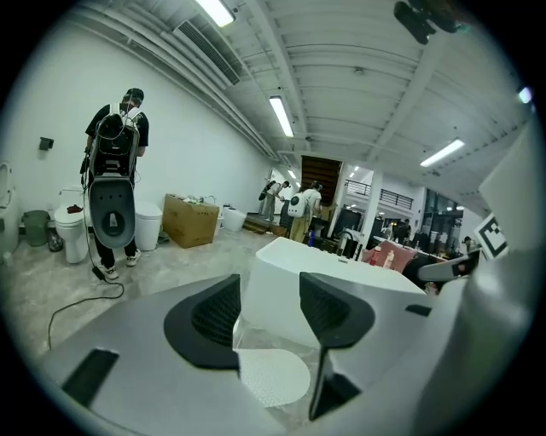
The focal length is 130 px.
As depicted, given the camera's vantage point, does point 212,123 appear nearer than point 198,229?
No

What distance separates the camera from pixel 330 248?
122.94 inches

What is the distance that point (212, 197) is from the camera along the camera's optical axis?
97.51 inches

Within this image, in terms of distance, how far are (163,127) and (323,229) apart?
4086 millimetres

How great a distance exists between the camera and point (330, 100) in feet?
5.184

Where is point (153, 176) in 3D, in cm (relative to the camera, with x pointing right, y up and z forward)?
(-179.4, 56.2, 151.4)

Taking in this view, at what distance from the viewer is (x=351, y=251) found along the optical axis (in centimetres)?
260.6

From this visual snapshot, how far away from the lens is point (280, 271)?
28.92 inches

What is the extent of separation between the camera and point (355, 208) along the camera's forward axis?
658.8cm

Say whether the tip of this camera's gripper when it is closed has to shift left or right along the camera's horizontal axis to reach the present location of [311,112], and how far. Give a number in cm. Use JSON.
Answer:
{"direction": "right", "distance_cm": 79.1}

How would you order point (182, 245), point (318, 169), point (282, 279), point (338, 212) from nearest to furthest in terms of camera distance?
1. point (282, 279)
2. point (182, 245)
3. point (338, 212)
4. point (318, 169)

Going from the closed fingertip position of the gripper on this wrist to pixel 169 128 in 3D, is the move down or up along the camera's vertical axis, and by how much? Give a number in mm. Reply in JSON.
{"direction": "up", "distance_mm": 1386}

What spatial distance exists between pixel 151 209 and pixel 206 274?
1043 mm

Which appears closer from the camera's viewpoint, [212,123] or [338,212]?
[212,123]

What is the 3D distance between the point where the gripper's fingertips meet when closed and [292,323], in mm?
899

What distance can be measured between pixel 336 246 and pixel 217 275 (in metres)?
2.929

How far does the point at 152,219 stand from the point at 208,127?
198.2cm

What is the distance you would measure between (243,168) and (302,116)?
6.627 feet

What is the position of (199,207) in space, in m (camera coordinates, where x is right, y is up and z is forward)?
(-0.979, 0.081, 1.634)

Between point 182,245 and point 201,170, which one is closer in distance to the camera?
point 182,245

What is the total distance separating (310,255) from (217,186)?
251.6 cm

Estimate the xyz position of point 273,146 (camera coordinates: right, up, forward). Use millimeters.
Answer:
(103, 2095, 3757)

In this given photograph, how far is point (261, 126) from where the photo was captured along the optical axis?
2.874 meters

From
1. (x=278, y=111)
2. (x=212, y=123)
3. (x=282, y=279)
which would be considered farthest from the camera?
(x=212, y=123)

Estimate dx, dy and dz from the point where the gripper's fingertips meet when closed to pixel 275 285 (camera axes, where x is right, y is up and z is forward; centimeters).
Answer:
(2.3, -40.5, 63.0)

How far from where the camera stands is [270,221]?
395.6cm

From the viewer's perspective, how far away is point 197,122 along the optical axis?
1832mm
